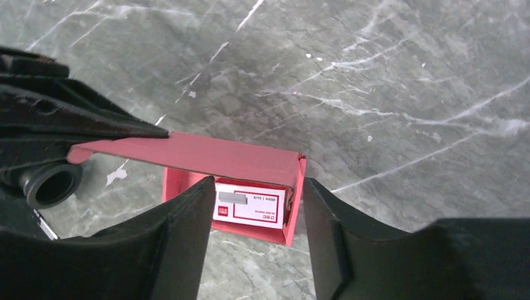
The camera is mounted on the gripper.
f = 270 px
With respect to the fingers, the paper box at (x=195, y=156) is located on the left.
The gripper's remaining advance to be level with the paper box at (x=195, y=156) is 0.038 meters.
